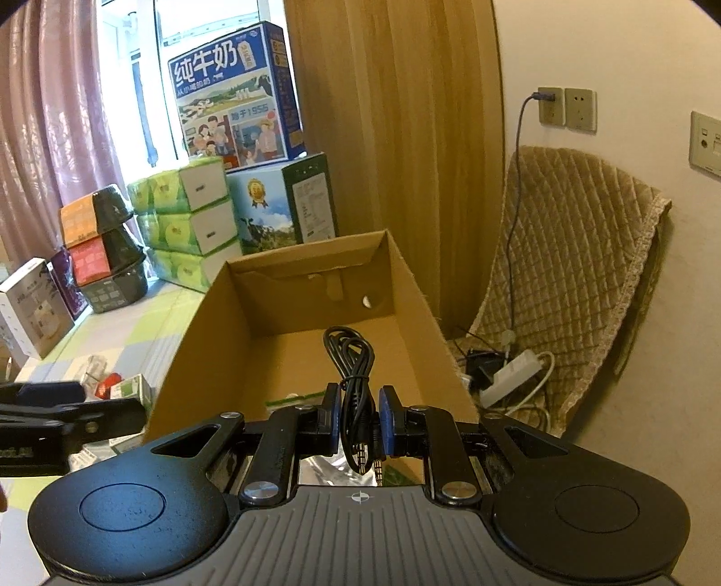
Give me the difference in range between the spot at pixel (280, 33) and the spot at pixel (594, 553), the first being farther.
That's about 43.7 cm.
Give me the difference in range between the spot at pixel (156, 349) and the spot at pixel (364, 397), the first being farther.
That's about 36.1 cm.
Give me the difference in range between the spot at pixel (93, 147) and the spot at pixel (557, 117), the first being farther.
That's about 54.8 cm.
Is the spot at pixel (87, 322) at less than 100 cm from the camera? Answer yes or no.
yes
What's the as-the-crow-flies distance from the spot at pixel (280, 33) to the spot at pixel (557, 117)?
I get 57.6 cm.
